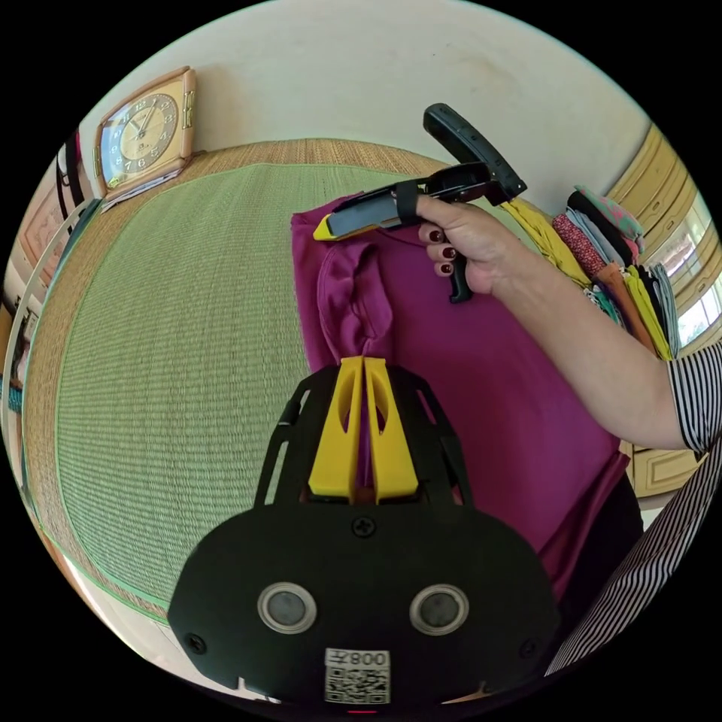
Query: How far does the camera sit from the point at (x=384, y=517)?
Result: About 4.9 centimeters.
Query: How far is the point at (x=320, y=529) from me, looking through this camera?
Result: About 4.6 centimeters.
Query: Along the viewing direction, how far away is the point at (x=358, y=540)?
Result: About 4.3 centimeters.
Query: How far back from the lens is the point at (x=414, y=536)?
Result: About 4.4 centimeters.
